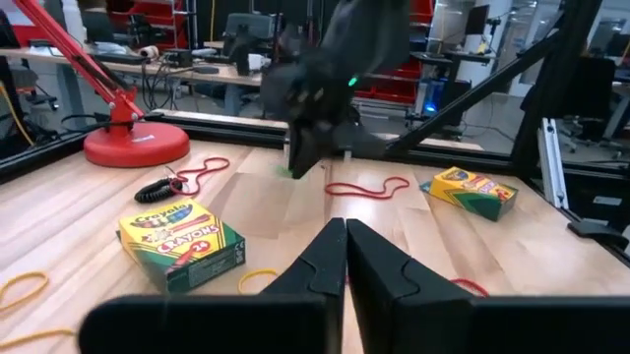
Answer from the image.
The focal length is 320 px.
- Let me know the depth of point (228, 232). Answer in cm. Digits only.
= 28.8
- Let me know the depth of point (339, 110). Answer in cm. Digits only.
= 34.8
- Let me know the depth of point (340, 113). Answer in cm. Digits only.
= 35.0
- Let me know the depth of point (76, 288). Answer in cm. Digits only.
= 24.8
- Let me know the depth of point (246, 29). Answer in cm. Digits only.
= 234.4
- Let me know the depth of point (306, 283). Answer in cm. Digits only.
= 6.3
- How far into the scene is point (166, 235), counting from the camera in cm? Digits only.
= 27.5
